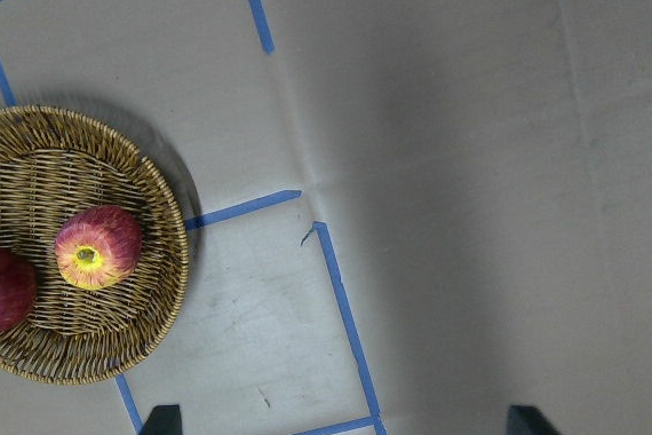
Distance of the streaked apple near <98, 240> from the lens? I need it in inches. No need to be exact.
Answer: about 17 inches
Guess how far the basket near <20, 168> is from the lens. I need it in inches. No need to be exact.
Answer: about 19 inches
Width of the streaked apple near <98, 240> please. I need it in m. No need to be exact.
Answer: about 0.07 metres
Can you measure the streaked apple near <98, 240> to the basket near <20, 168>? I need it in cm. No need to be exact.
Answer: about 13 centimetres
